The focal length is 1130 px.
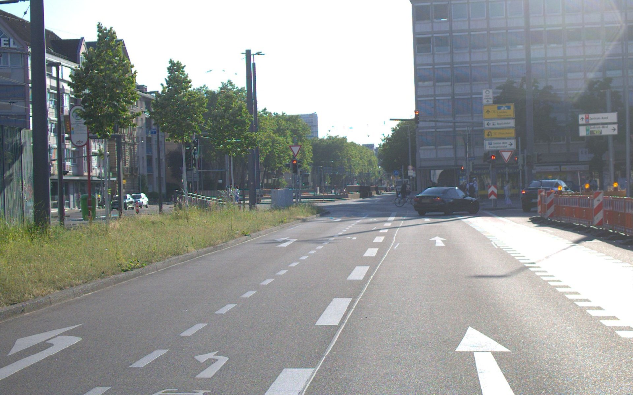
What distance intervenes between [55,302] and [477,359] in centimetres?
643

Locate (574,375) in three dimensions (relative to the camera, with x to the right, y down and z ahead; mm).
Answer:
(2084, 1454, 9061)

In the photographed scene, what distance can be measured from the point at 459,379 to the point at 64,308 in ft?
22.7

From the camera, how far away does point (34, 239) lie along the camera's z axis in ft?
75.1

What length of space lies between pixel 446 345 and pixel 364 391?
2598mm

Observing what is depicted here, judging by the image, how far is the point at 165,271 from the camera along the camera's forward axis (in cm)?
2023

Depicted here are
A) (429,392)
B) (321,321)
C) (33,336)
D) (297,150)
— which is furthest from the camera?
(297,150)

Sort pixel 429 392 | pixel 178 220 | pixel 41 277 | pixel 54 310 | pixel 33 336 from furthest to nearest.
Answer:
pixel 178 220
pixel 41 277
pixel 54 310
pixel 33 336
pixel 429 392

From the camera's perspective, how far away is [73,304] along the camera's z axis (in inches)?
582

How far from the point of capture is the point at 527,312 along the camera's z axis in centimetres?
1381

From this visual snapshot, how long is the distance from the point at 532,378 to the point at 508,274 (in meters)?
10.7

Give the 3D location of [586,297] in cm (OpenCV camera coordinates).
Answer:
(375, 142, 1555)

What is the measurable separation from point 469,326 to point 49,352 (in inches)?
179

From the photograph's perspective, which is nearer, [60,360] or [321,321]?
[60,360]

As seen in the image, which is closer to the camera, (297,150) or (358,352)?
(358,352)

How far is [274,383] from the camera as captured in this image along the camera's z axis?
8.80 metres

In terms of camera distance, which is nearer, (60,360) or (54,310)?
(60,360)

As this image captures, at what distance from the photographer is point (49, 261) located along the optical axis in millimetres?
20240

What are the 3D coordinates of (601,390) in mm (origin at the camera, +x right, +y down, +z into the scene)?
(2157, 1468, 8476)

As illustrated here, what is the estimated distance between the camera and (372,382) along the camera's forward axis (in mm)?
8744

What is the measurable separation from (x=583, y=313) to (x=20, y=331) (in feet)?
21.4

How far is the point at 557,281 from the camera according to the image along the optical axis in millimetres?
18044

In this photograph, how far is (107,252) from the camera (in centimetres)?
2203
